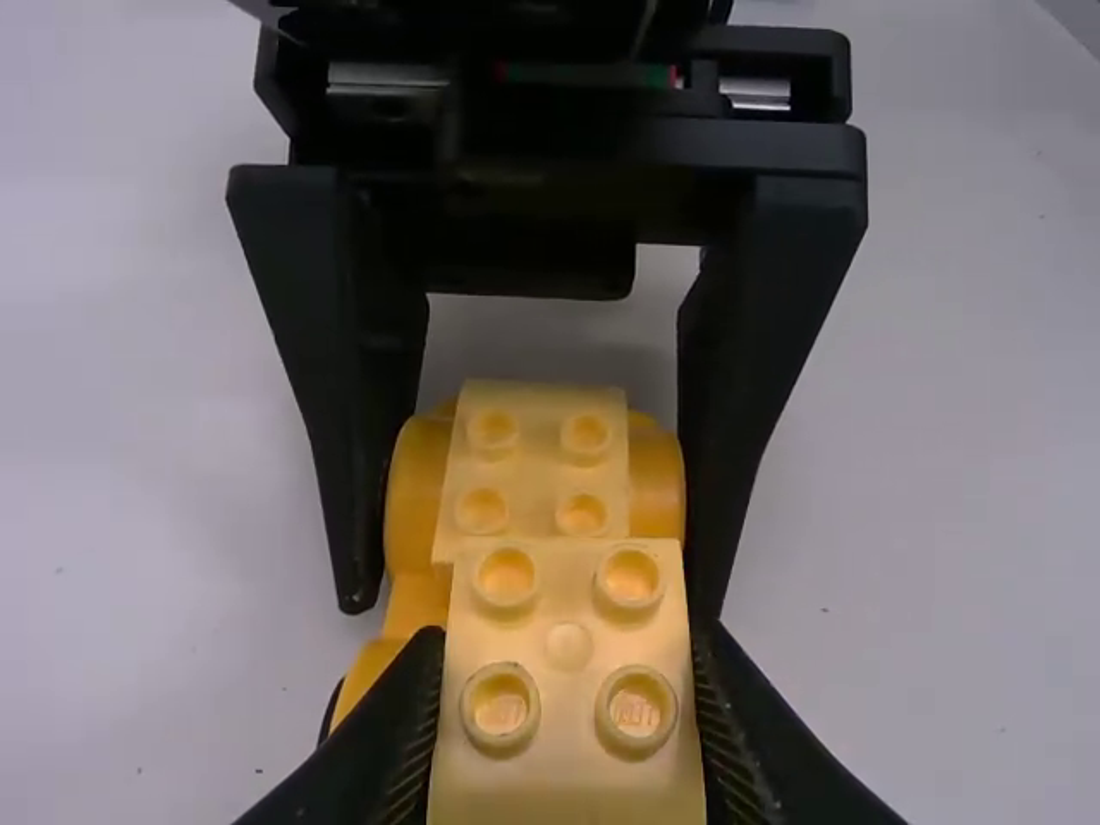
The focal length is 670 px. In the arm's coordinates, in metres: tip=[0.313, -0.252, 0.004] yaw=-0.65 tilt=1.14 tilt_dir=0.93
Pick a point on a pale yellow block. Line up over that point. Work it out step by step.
Pale yellow block: at (568, 714)
Going straight down, the gripper lands at: (568, 662)
Gap right in the picture: about -0.001 m
Gap up in the picture: about -0.009 m
Picture right, in the arm's axes = (cos(yaw), sin(yaw)) = (cos(-0.65), sin(-0.65)) = (0.796, -0.605)
Picture up, in the arm's axes = (-sin(yaw), cos(yaw)) = (0.605, 0.796)
Move = gap right * picture right + gap up * picture up = -0.001 * (0.796, -0.605) + (-0.009) * (0.605, 0.796) = (-0.006, -0.007) m
Target = tip + move = (0.313, -0.252) + (-0.006, -0.007) = (0.307, -0.259) m
Length of the move = sqrt((-0.006)^2 + (-0.007)^2) = 0.009 m
Lined up to begin with (within 0.02 m)? 0.009 < 0.02, so yes
